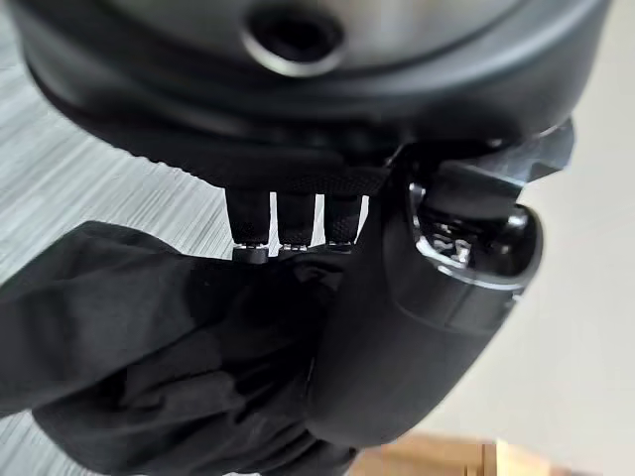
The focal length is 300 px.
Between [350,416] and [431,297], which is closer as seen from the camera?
[431,297]

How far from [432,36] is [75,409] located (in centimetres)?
14.0

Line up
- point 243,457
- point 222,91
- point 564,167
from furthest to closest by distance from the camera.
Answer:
point 243,457 → point 564,167 → point 222,91

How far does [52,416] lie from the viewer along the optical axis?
95 mm

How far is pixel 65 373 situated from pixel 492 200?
0.134 m

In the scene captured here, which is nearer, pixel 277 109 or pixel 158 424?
pixel 277 109

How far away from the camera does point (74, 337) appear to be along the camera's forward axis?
3.91 inches

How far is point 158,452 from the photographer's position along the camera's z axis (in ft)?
0.338

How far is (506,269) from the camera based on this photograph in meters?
0.067

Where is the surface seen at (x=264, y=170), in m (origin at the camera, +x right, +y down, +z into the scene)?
(-0.018, -0.021, 0.080)

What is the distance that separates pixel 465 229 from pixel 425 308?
0.074 feet

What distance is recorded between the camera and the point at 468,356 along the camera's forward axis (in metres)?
0.078

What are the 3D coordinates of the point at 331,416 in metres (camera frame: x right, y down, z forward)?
(0.000, 0.055, 0.099)

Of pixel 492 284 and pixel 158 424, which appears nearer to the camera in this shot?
pixel 492 284

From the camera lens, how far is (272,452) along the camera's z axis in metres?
0.113

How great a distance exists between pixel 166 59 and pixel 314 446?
0.131 m

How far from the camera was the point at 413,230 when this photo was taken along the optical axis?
2.55 inches

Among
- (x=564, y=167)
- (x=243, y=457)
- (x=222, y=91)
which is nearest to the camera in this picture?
(x=222, y=91)

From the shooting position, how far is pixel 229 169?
0.080 meters

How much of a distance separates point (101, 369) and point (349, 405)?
0.081 metres

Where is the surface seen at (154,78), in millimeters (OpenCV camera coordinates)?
(-30, -29, 52)

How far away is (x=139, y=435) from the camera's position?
3.98 inches
